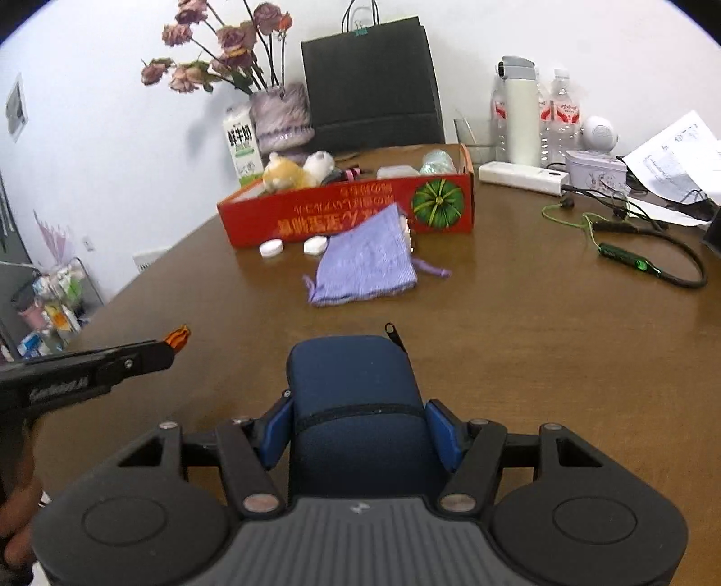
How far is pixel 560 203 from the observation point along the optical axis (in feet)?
1.277

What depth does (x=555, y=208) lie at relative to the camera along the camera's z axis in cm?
38.7

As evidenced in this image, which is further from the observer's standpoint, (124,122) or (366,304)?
(124,122)

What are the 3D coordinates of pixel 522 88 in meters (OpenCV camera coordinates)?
(0.267, -0.391, 0.407)

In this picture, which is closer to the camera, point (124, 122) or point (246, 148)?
point (246, 148)

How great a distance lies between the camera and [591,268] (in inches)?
10.38

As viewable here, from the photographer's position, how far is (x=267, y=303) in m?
0.308

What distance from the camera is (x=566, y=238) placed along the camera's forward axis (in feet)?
1.035

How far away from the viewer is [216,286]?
1.195 feet

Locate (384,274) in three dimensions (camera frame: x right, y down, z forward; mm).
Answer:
(19, -42, 285)

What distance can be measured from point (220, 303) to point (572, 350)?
0.323 meters

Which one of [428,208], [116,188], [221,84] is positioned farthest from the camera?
[116,188]

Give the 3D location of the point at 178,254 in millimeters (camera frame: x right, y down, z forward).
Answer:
(-309, -116, 498)

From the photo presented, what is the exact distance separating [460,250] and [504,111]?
42.4 cm

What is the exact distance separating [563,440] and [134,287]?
1.829ft

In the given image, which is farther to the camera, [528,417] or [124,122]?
[124,122]

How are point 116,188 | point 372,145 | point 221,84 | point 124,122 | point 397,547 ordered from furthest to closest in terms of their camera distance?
point 116,188, point 124,122, point 221,84, point 372,145, point 397,547

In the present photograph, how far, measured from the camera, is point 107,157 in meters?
0.864

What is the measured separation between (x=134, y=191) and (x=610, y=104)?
1435 mm

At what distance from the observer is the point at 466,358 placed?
20.9cm

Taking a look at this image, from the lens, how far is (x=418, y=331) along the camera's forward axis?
0.785 ft

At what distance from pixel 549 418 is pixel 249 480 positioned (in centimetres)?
16.3

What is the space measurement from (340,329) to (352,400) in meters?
0.142
